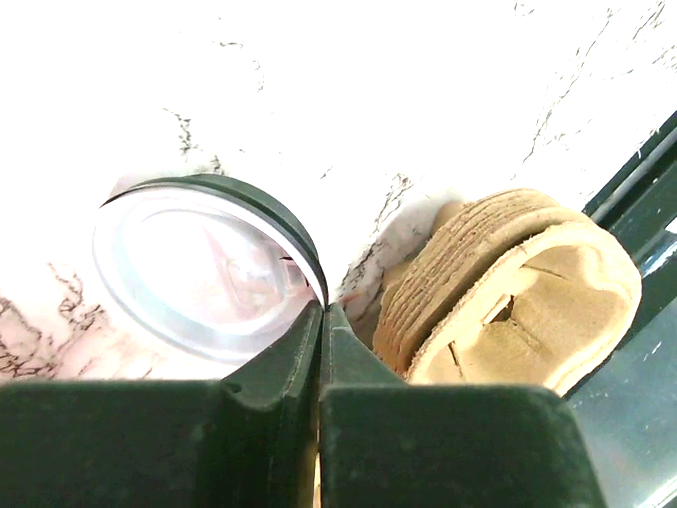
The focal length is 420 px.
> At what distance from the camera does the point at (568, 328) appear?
8.0 in
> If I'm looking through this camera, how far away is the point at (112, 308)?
6.5 in
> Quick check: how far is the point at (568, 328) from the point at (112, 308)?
8.2 in
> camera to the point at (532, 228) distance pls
5.9 in
